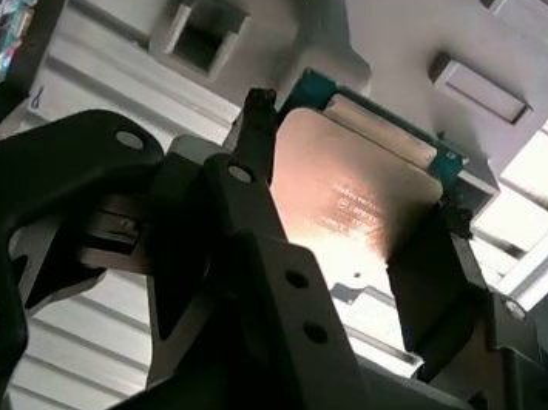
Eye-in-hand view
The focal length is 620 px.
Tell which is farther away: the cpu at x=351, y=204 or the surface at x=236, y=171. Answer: the cpu at x=351, y=204
